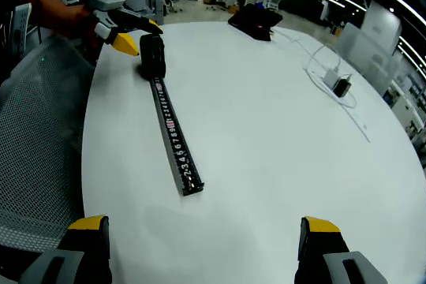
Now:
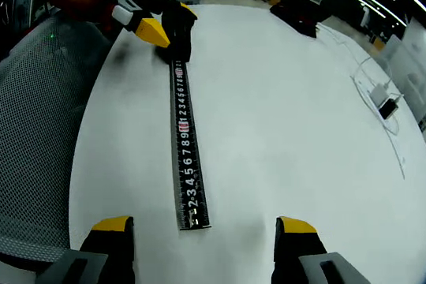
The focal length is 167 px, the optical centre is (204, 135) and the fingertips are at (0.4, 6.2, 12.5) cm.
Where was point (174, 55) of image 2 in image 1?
[151, 72]
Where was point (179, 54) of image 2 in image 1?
[155, 70]
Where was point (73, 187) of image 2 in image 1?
[86, 191]
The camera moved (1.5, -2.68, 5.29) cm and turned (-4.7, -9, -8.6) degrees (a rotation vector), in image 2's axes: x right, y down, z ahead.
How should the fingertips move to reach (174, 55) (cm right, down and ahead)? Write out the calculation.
Same point in image 1: (151, 72)
Lens distortion: too large to triangulate
Depth ≈ 24.2 cm
Right of the camera ≈ -4.7 cm
Down from the camera ≈ -12.7 cm
Offset = (right, down, depth) - fingertips = (-4.7, -12.7, 24.2) - (0.4, 6.2, 12.5) = (-5.1, -18.9, 11.7) cm
Between the fingers? no
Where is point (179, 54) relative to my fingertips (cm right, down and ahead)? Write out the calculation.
Same point in image 1: (155, 70)
Lens distortion: too large to triangulate
Depth ≈ 24.1 cm
Right of the camera ≈ -3.9 cm
Down from the camera ≈ -12.9 cm
Offset = (right, down, depth) - fingertips = (-3.9, -12.9, 24.1) - (0.4, 6.2, 12.5) = (-4.3, -19.1, 11.6) cm
Between the fingers? no
